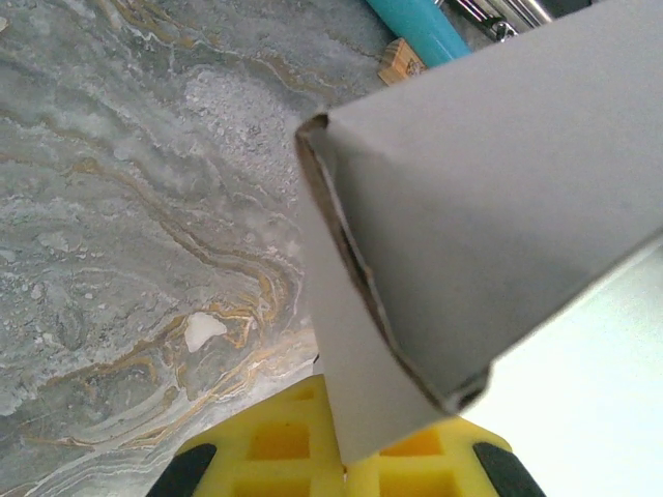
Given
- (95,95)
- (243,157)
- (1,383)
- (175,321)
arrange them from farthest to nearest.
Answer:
(243,157), (175,321), (95,95), (1,383)

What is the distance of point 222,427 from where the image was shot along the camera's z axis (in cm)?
6.9

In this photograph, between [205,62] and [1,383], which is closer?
[1,383]

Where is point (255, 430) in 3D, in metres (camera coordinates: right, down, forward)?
(-0.014, 0.030, 0.068)

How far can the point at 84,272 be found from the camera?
0.17m

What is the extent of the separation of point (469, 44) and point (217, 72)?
25.6 cm

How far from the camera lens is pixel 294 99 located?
9.52 inches

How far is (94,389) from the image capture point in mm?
172

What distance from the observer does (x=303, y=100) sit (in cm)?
24.6

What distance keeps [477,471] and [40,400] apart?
174 millimetres

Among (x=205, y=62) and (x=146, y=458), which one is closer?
(x=146, y=458)

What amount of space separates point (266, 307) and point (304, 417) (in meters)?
0.16

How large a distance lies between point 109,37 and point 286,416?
7.30 inches

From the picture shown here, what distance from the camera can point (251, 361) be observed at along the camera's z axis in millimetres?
221

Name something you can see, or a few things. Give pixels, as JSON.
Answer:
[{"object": "paper box", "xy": [497, 197]}]

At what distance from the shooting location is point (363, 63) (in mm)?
279

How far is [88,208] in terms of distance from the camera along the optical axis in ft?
0.56

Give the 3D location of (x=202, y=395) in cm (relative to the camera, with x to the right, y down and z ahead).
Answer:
(-6.7, 7.3, 20.3)
